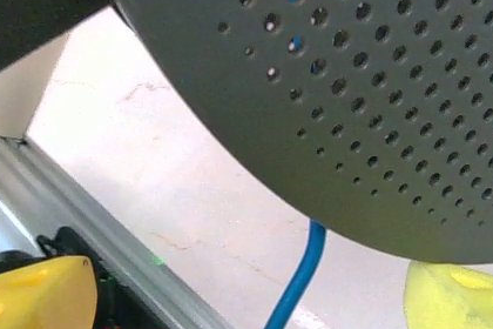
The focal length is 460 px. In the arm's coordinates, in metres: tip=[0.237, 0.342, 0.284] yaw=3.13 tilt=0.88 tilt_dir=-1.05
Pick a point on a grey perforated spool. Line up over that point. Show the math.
Grey perforated spool: pixel (382, 13)
Going straight down, the gripper lands at: (455, 253)
Gap right in the picture ≈ 0.038 m (as if seen from straight overhead; perspective puts the point's pixel left of the landing spot)
Gap up in the picture ≈ 0.036 m
Picture right, in the arm's axes = (cos(yaw), sin(yaw)) = (cos(3.13), sin(3.13)) = (-1.000, 0.012)
Picture up, in the arm's axes = (-sin(yaw), cos(yaw)) = (-0.012, -1.000)
Move = gap right × picture right + gap up × picture up = 0.038 × (-1.000, 0.012) + 0.036 × (-0.012, -1.000) = (-0.038, -0.036) m
Target = tip + move = (0.237, 0.342) + (-0.038, -0.036) = (0.199, 0.306) m
Length of the move = √((-0.038)² + (-0.036)²) = 0.052 m
Lined up to begin with (within 0.02 m)? 0.052 ≥ 0.02, so no
